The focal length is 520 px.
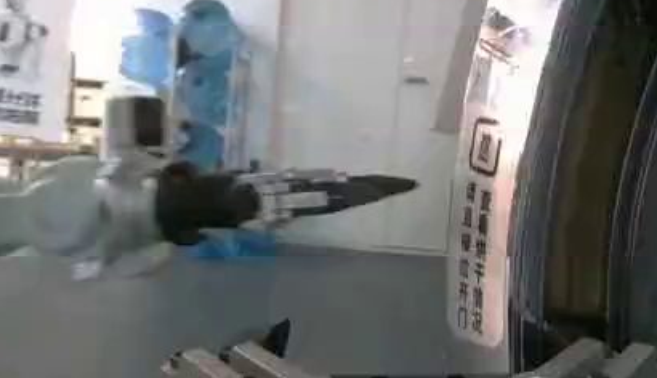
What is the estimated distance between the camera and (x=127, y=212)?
1.394 ft

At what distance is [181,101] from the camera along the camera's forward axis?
3014 millimetres

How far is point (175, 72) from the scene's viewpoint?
3.039 m

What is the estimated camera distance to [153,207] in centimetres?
42.1

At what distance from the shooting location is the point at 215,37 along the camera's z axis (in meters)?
3.039
